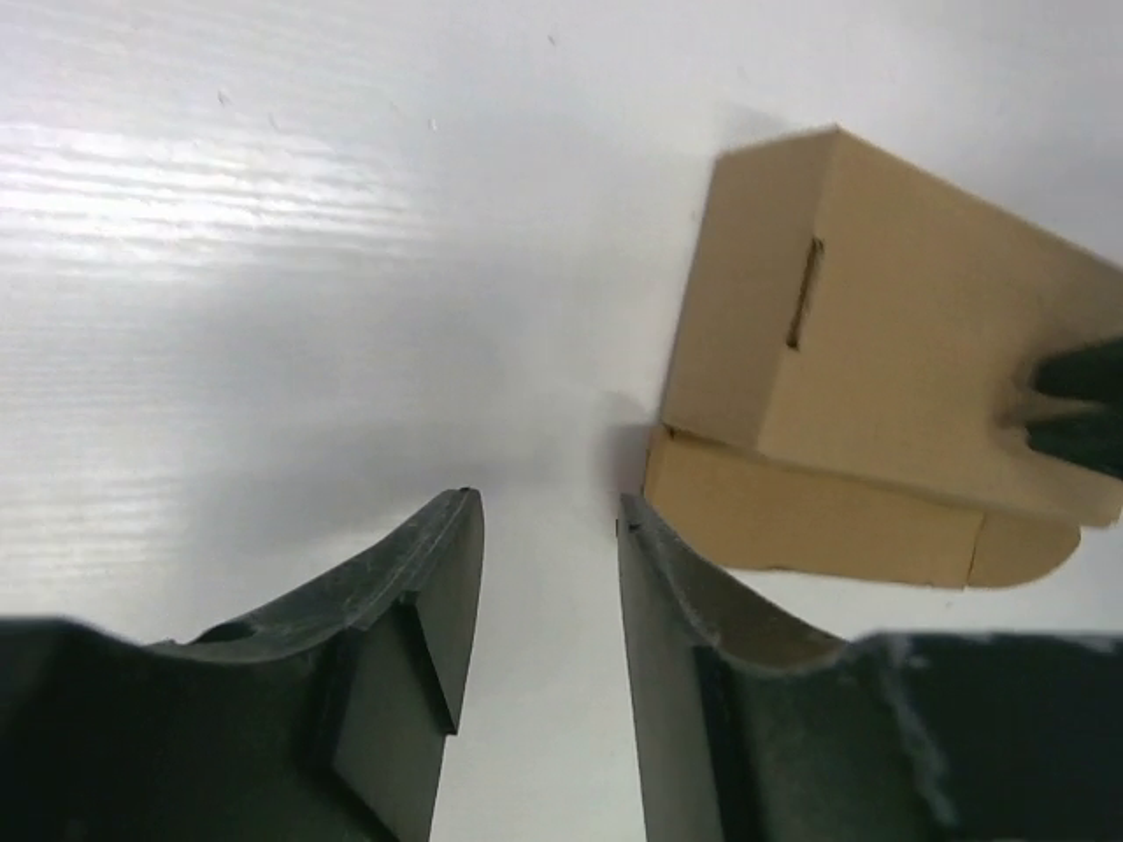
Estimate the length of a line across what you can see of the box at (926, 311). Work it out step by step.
Physical span: about 8.8 cm
Endpoints: (867, 481), (968, 195)
Span in pixels = sqrt((968 - 867)^2 + (481 - 195)^2) = 303 px
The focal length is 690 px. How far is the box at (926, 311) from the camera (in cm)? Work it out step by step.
Distance from the camera = focal length * physical span / span in pixels = 690 * 8.8 / 303 = 20.0 cm
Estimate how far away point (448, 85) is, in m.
0.19
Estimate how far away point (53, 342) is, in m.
0.16
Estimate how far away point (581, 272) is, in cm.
21.2
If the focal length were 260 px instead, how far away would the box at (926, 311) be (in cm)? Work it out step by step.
Distance from the camera = focal length * physical span / span in pixels = 260 * 8.8 / 303 = 7.6 cm
